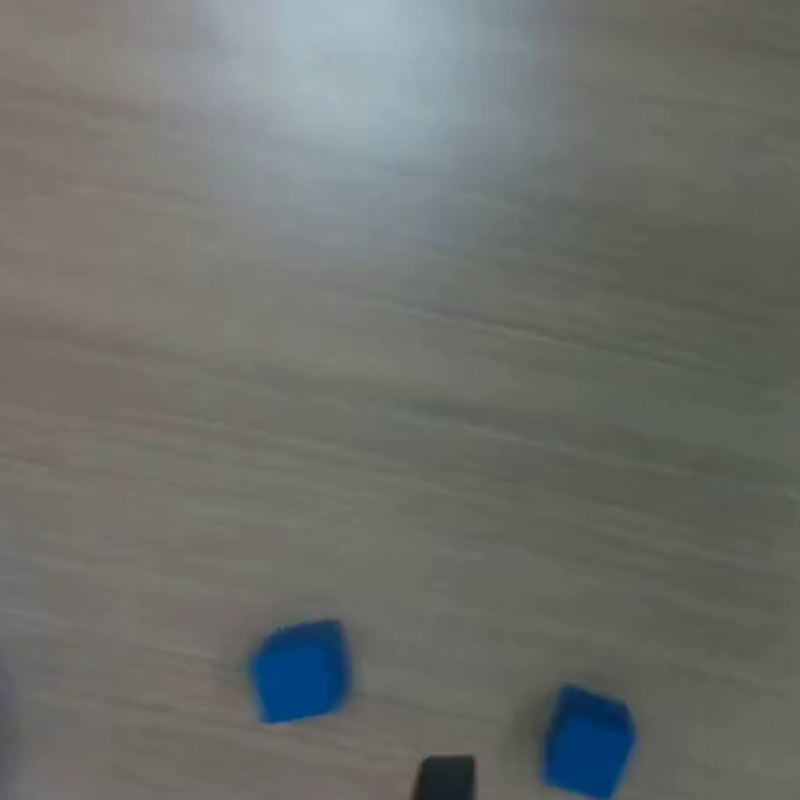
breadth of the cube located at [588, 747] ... 2.9 centimetres
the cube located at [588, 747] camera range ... 37.3 centimetres
